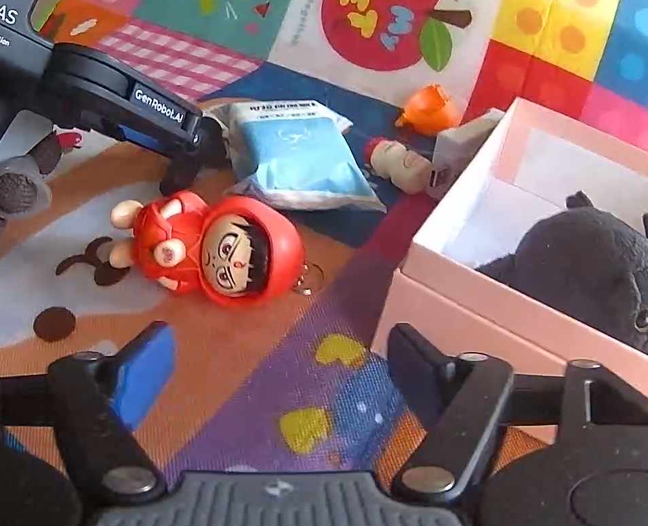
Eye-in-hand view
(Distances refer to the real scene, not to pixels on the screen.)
how far between point (181,112) and point (582,131)
Tell me briefly.
=> Close to 10.1 inches.
Which is further off, point (457,82) or point (181,112)? Answer in a sentence.
=> I'd go with point (457,82).
Tell me: point (595,386) or point (39,124), which is nearer the camera? Answer in a sentence.
=> I'd say point (595,386).
Next, the distance between point (211,91) and point (595,386). Tell me briefly.
=> About 16.1 inches, straight-line.
What distance separates point (92,53) from the camera? Answer in a sentence.
=> It's 7.3 inches away.
